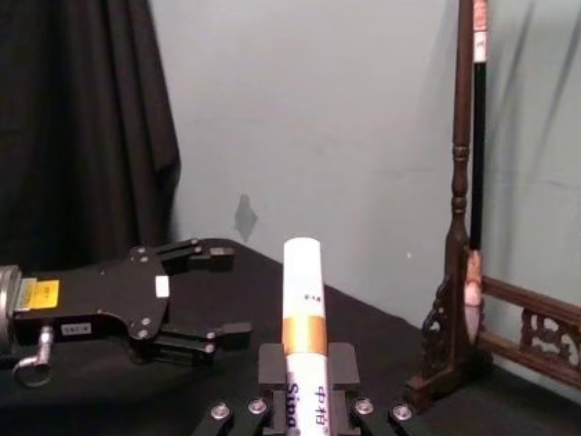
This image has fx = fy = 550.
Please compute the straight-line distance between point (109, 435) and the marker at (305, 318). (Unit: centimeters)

approx 32.6 centimeters

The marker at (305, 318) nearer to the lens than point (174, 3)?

Yep

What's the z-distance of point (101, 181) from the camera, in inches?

Roughly 37.1 inches from the viewpoint.

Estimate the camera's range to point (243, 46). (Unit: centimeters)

74.0 centimeters from the camera.

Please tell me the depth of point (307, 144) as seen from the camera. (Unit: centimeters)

It's 67.1 centimeters away.

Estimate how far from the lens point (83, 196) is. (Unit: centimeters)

It's about 95.3 centimeters away.

